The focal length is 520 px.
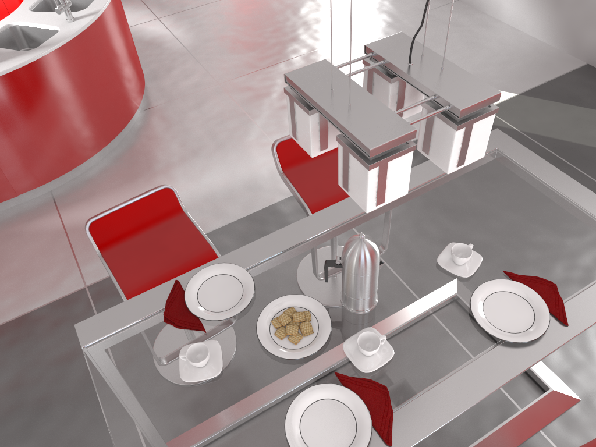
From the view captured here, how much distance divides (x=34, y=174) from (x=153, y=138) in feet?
2.85

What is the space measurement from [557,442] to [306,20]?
4.16m

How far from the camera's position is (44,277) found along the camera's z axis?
297cm

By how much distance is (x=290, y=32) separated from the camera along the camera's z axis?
4.85 m

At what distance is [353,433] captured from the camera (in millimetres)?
1267

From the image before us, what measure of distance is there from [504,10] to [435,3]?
690 mm

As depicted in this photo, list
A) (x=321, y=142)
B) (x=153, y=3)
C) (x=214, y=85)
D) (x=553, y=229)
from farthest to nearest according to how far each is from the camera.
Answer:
(x=153, y=3) > (x=214, y=85) > (x=553, y=229) > (x=321, y=142)

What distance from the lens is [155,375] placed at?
1.41 m

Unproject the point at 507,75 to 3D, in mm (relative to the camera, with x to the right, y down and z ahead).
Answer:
(1675, -1178, 4121)

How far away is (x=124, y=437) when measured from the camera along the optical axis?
4.25 feet

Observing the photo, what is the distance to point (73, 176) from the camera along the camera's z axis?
3.55 metres

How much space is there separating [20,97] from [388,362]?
2.70 metres

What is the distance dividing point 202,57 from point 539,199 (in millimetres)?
3580

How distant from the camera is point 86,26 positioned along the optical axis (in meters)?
3.21

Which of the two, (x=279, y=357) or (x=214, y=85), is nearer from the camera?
(x=279, y=357)

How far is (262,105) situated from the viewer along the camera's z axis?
404 cm

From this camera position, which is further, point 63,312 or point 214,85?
point 214,85

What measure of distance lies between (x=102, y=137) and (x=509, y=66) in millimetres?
3223

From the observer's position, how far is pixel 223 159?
3609mm

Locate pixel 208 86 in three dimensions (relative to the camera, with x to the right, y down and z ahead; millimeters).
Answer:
(-745, -1136, 4277)

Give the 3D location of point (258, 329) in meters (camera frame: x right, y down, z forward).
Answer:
(-0.11, 0.30, 1.47)

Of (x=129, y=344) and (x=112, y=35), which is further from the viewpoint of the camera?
(x=112, y=35)

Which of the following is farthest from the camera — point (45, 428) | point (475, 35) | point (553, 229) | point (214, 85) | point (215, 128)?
point (475, 35)
